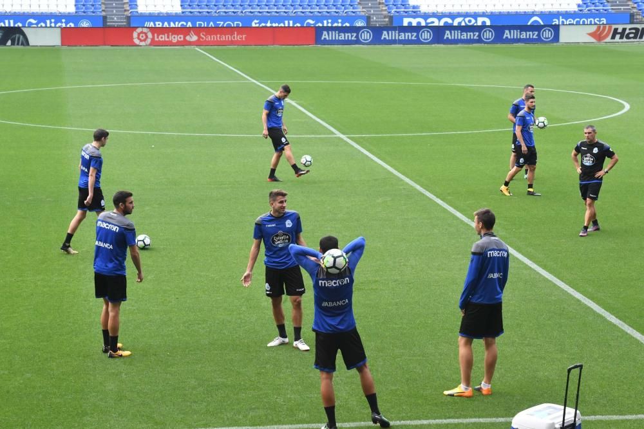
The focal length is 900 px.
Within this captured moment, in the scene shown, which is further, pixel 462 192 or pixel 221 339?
pixel 462 192

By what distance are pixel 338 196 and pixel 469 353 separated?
994 centimetres

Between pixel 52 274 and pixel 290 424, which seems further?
pixel 52 274

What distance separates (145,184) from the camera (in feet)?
67.4

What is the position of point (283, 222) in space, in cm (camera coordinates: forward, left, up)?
(1110, 48, -10)

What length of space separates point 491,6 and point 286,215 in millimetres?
60341

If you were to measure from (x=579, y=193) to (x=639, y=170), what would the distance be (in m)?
3.24

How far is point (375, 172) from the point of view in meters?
21.9

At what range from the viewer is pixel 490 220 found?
966 cm

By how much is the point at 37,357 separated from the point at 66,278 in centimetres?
329

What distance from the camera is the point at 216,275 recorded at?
1419cm

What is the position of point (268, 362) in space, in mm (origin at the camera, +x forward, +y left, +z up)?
(10859, 650, -1791)

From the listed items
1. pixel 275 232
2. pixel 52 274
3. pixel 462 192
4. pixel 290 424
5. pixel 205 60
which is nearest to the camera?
pixel 290 424

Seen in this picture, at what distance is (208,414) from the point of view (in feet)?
30.9

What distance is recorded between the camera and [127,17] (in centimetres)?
6059

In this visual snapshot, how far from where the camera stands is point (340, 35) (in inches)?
2302

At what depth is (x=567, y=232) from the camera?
658 inches

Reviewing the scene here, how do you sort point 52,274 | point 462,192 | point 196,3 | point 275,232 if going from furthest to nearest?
point 196,3, point 462,192, point 52,274, point 275,232

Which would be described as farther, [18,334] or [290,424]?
[18,334]

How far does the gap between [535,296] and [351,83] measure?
2627 cm

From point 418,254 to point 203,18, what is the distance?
48.7m

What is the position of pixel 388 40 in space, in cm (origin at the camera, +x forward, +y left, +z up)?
(5816, -432, 1130)

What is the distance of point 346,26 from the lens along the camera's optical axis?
58.8 metres
